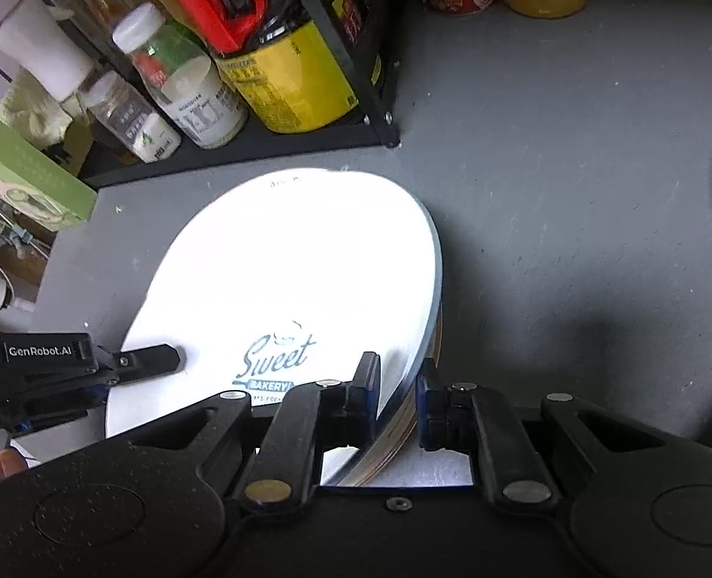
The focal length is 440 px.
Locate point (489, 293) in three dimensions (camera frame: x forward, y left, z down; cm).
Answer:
(22.1, -6.9, 0.3)

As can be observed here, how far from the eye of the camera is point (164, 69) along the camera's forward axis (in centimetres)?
27.0

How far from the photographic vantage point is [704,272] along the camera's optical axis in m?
0.19

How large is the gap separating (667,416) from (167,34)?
389 millimetres

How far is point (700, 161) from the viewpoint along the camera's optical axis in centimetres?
21.1

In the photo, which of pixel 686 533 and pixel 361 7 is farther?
pixel 361 7

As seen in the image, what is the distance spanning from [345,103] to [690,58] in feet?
0.88

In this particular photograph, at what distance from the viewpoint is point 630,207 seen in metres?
0.21

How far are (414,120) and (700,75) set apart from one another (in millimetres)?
226

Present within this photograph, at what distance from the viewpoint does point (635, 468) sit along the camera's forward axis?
0.183ft

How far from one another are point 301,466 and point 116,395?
181mm

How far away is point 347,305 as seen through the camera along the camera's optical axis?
7.55 inches

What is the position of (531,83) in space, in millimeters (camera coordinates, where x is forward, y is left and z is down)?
(254, -114, -136)

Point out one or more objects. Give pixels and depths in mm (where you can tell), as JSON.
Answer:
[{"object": "green box", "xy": [19, 177]}, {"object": "black rack", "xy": [364, 77], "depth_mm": 233}]

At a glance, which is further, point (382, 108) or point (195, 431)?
point (382, 108)

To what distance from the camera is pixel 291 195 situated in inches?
8.11

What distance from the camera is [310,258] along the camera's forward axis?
206 mm

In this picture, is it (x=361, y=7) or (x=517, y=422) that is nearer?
(x=517, y=422)
